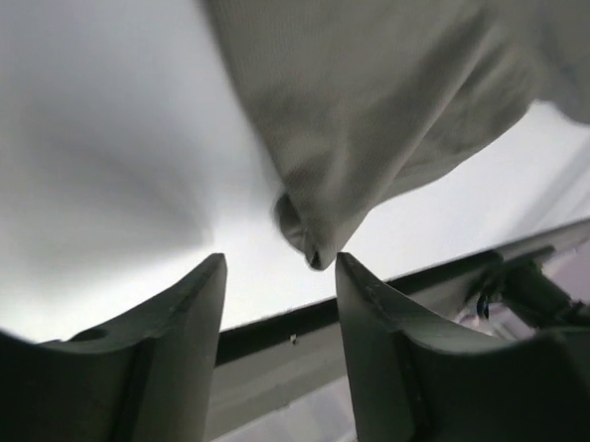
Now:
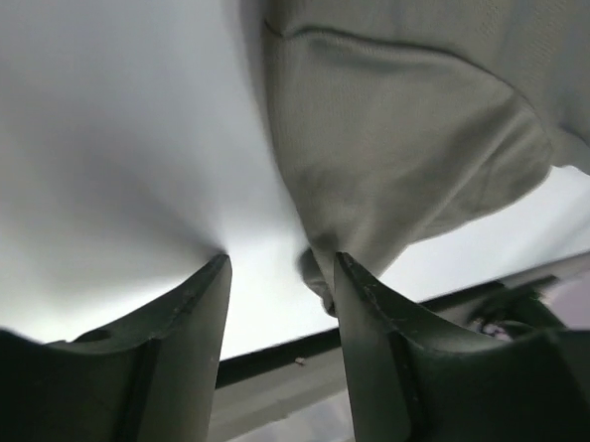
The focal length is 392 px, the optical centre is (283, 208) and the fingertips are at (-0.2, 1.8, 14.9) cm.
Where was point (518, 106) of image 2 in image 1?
[494, 22]
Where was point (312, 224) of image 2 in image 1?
[282, 158]
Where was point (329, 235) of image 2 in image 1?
[304, 171]
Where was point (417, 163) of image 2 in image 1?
[390, 88]
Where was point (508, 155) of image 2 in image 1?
[486, 83]
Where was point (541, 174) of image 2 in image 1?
[523, 107]
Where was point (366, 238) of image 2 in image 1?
[342, 177]
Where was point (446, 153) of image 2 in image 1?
[420, 77]
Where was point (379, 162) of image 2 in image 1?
[349, 86]
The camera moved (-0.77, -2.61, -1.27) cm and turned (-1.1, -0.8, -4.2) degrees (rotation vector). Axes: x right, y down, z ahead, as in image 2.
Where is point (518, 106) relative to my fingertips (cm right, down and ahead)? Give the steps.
Match in image 1: (494, 22)
Lens distortion: small
With the camera's turn undone = (494, 22) rotated by (1.1, 0.8, 4.2) degrees = (517, 28)
Shift in y = 28 - 106 = -78 px
Pixels from centre = 28 - 208 = -180 px
Depth = (focal length · move down - pixels from centre · move ahead) / shift = (392 · (-2.61) - (-180) · (-1.27)) / (-78) = (-1023.12 - 228.6) / (-78) = -1251.72 / (-78) = 16.0 cm
Right of the camera = (x - centre x) · depth / focal length = (518 - 283) · 16.0 / 392 = 9.6 cm
Down from the camera = (y - centre y) · depth / focal length = (106 - 208) · 16.0 / 392 = -4.2 cm
Offset = (right, down, depth) - fingertips = (9.6, -4.2, 16.0) - (-0.2, 1.8, 14.9) = (9.8, -6.0, 1.1) cm
Between the fingers? no
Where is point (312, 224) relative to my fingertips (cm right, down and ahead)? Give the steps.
Match in image 1: (282, 158)
Lens distortion: small
With the camera's turn undone = (282, 158) rotated by (1.1, 0.8, 4.2) degrees = (291, 151)
Shift in y = 151 - 224 = -73 px
Pixels from centre = 151 - 208 = -57 px
Depth = (focal length · move down - pixels from centre · move ahead) / shift = (392 · (-2.61) - (-57) · (-1.27)) / (-73) = (-1023.12 - 72.39) / (-73) = -1095.51 / (-73) = 15.0 cm
Right of the camera = (x - centre x) · depth / focal length = (312 - 283) · 15.0 / 392 = 1.1 cm
Down from the camera = (y - centre y) · depth / focal length = (224 - 208) · 15.0 / 392 = 0.6 cm
Offset = (right, down, depth) - fingertips = (1.1, 0.6, 15.0) - (-0.2, 1.8, 14.9) = (1.3, -1.2, 0.1) cm
Between the fingers? maybe
